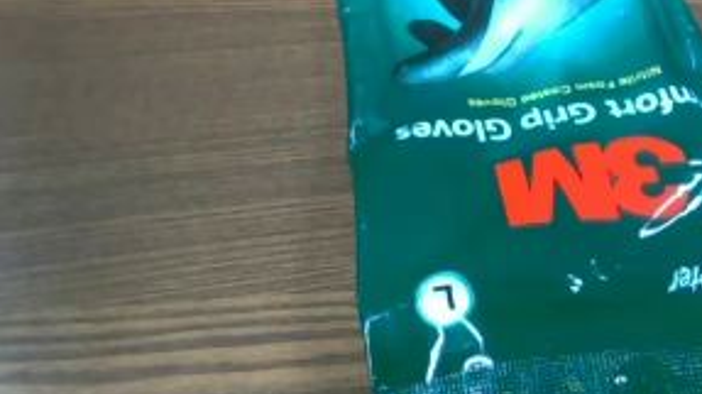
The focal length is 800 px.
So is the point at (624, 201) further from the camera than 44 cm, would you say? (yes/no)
no
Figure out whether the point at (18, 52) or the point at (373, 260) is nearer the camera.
It's the point at (373, 260).
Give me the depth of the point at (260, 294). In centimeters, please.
About 24.4 cm from the camera.
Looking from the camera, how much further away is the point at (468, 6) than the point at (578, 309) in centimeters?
That's about 7.5 cm.
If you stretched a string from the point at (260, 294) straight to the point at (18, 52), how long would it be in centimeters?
Approximately 12.8 cm.
